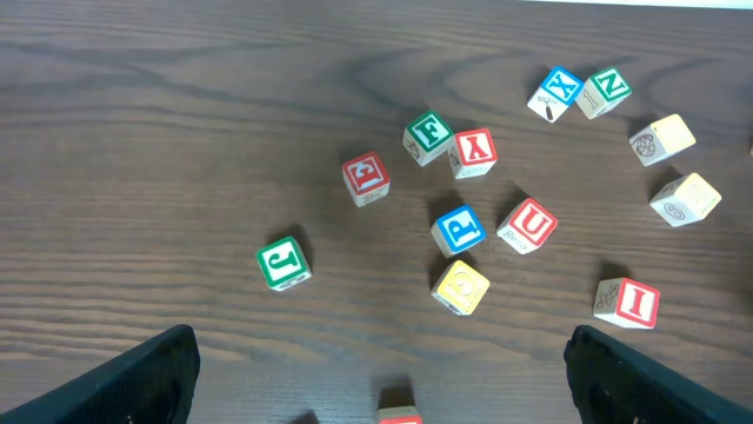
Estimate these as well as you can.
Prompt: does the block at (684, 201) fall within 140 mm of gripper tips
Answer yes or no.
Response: no

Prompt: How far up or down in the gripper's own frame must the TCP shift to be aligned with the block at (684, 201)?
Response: down: 56 mm

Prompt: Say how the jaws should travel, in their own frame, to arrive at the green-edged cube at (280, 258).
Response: left: 73 mm / down: 83 mm / forward: 169 mm

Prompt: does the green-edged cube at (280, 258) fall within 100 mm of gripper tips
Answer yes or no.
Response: no

